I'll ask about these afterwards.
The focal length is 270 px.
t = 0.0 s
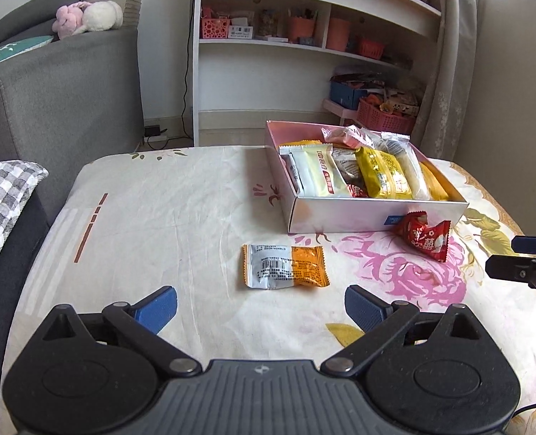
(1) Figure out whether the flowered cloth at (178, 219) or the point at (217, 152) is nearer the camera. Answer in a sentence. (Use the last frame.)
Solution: Comparing the point at (217, 152) with the flowered cloth at (178, 219), the nearer to the camera is the flowered cloth at (178, 219).
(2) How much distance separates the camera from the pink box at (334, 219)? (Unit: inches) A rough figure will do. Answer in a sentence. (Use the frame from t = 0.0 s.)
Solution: The z-distance from the camera to the pink box at (334, 219) is 10 in.
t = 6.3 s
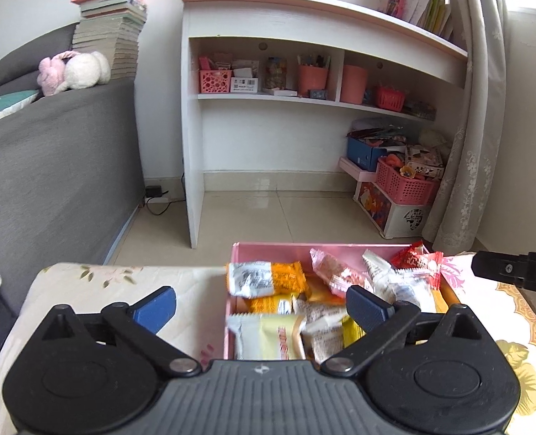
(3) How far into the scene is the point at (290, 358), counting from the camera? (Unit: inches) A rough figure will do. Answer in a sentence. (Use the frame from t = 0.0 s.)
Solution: The depth of the point at (290, 358) is 7 in.
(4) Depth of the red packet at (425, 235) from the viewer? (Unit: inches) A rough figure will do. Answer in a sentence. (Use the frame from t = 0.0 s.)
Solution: The red packet at (425, 235) lies at roughly 10 in from the camera.
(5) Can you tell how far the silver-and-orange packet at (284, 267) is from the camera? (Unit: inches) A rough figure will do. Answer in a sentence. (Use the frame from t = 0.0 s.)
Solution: By my estimate, the silver-and-orange packet at (284, 267) is 9 in from the camera.
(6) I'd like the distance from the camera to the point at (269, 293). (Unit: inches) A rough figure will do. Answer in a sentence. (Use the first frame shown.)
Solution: Looking through the camera, the point at (269, 293) is about 8 in away.
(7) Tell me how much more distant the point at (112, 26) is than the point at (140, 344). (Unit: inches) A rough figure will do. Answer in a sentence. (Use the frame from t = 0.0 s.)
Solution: The additional distance from the camera to the point at (112, 26), beyond the point at (140, 344), is 18 in.
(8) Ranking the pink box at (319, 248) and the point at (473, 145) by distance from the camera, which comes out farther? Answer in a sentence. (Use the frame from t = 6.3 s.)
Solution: Out of the pink box at (319, 248) and the point at (473, 145), the one further from the camera is the point at (473, 145).
